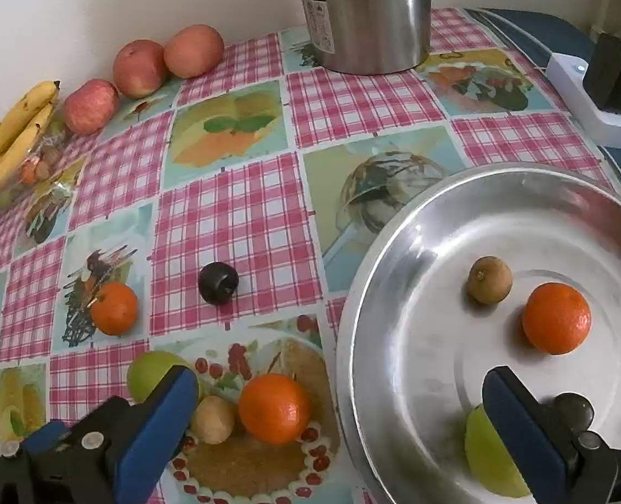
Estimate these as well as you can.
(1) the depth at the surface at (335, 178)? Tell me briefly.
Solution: I'd estimate 23.6 centimeters.
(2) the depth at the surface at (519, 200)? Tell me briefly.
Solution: I'd estimate 18.1 centimeters.
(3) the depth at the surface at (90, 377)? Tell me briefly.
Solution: I'd estimate 20.3 centimeters.
